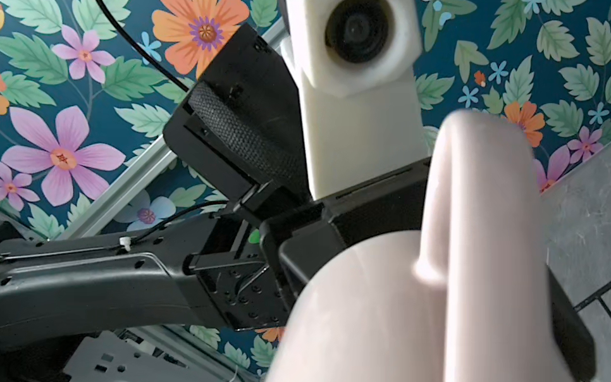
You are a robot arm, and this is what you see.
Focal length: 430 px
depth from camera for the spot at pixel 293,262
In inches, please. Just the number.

5.7

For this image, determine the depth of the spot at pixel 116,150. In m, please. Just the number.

0.679

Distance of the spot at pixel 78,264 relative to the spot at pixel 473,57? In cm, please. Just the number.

51.8

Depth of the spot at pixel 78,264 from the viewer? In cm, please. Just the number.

31.7

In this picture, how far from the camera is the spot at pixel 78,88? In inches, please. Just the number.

25.6

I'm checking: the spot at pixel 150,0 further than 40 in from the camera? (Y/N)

N.

